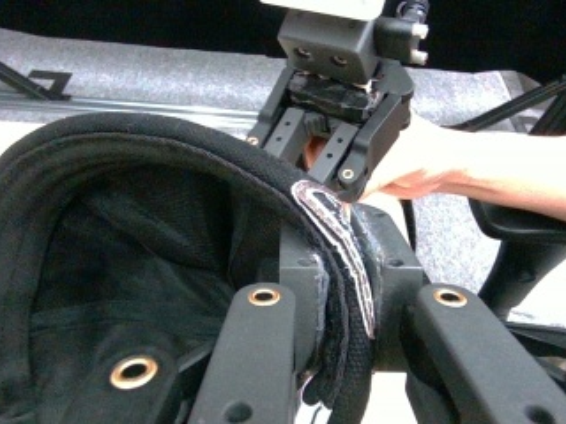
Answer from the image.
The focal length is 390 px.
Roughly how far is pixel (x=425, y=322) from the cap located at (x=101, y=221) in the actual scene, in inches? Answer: about 5.7 in
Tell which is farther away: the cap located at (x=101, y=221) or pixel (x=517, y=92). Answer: pixel (x=517, y=92)
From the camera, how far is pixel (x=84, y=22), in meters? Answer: about 1.304 m
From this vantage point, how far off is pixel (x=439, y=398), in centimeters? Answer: about 6.5 cm
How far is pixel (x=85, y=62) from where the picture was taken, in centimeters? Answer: about 142.0 cm
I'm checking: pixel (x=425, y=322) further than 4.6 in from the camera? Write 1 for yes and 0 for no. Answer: 0
